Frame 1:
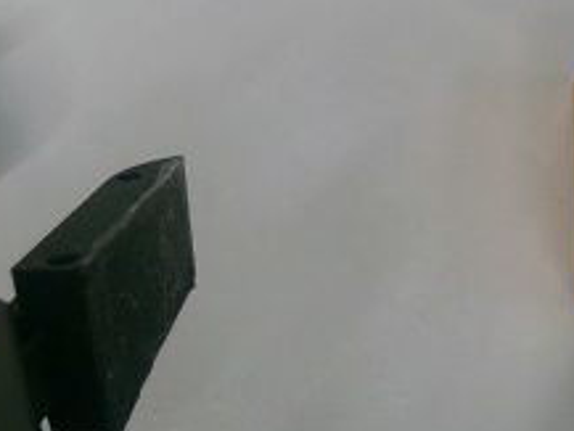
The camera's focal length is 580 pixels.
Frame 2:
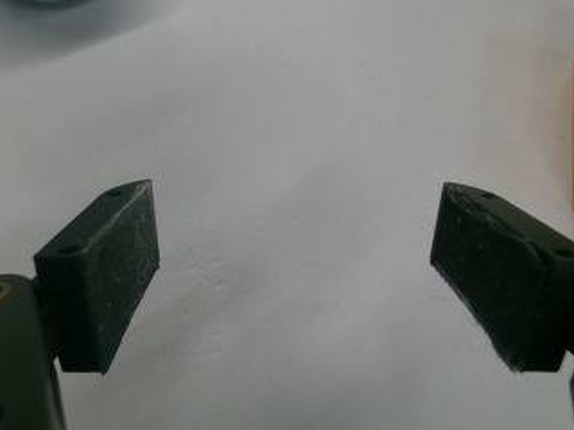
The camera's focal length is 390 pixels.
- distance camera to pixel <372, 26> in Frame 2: 21.7 centimeters
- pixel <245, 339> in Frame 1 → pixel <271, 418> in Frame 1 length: 2.9 centimeters
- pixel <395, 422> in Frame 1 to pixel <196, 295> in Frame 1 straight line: 8.4 centimeters
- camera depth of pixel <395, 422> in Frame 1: 19.4 centimeters
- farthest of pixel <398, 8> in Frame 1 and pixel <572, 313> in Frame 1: pixel <398, 8> in Frame 1
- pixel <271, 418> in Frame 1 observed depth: 19.8 centimeters
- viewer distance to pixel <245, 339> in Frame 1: 20.9 centimeters
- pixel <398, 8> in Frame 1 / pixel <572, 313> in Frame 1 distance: 15.8 centimeters
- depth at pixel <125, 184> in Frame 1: 9.7 centimeters
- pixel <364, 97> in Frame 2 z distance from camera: 19.6 centimeters
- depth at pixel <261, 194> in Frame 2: 16.6 centimeters
